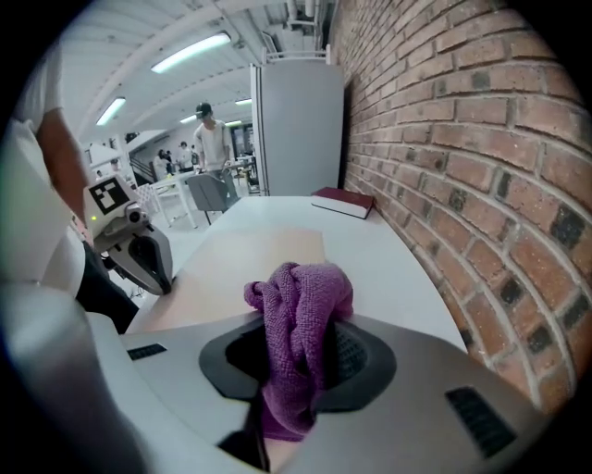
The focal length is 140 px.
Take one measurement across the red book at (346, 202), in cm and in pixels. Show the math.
True size: about 21.7 cm
Opposite edges: (313, 194), (370, 208)
Size in pixels = sqrt((370 - 313)^2 + (208 - 194)^2) = 59 px
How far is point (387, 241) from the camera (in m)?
0.36
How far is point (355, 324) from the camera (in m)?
0.07
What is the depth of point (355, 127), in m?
0.68
